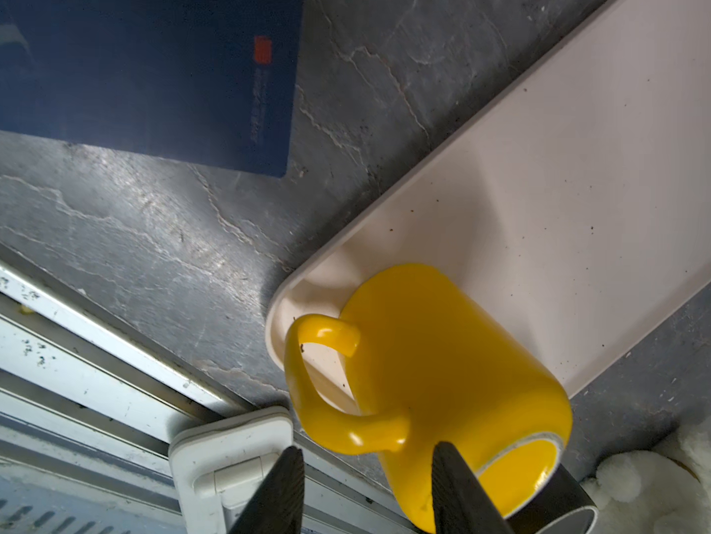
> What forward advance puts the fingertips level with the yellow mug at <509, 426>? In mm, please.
19 millimeters.
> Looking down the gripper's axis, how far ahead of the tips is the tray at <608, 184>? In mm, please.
160 millimeters.
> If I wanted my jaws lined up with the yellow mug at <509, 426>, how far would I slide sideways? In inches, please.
Right: 1.9 inches.
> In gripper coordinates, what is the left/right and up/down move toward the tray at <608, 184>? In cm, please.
Right: 15.9 centimeters; up: 4.1 centimeters.
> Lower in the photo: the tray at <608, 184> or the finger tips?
The finger tips.
